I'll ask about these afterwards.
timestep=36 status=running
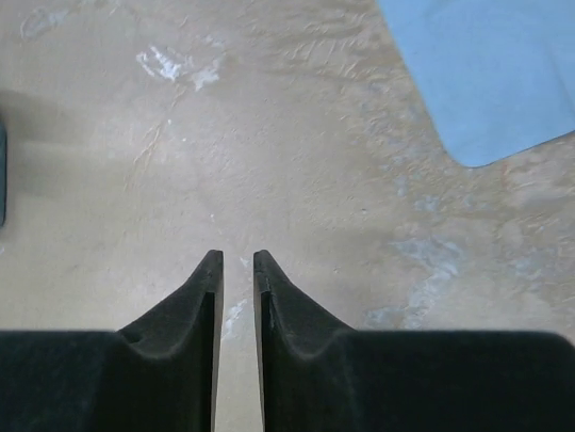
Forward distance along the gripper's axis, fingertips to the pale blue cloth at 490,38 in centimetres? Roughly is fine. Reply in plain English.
About 8 cm along the axis.
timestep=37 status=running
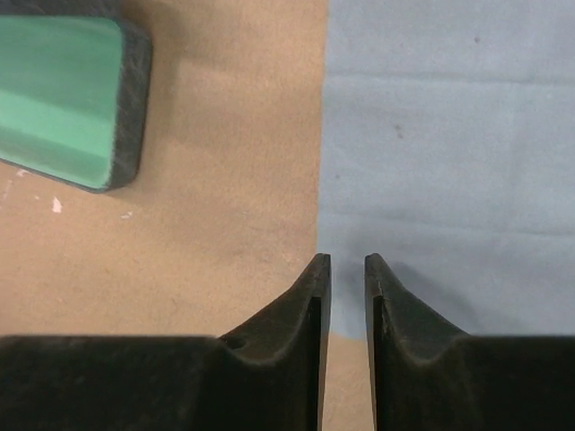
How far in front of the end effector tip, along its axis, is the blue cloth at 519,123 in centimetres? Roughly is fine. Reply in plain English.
Estimated 3 cm.
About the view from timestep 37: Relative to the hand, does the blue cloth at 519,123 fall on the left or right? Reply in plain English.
Right, as far as I can tell.
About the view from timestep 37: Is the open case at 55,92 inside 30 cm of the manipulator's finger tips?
Yes
